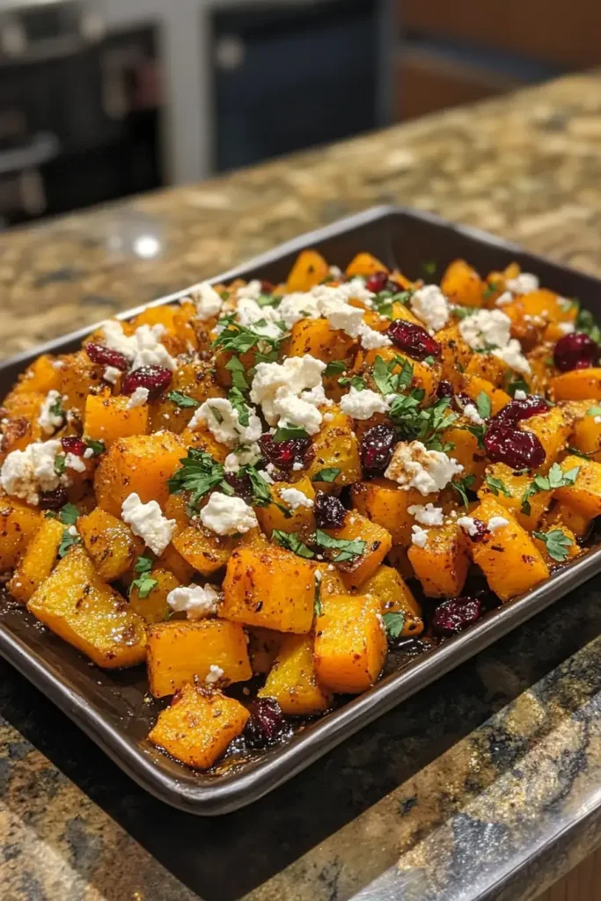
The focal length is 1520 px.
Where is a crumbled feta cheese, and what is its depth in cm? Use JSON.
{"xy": [421, 467], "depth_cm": 43.9}
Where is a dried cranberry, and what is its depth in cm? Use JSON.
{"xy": [514, 448], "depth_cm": 45.1}
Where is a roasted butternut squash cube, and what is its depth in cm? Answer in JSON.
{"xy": [89, 612], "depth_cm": 42.6}
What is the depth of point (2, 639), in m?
0.411
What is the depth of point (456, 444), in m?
0.458
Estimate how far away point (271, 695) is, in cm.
41.1
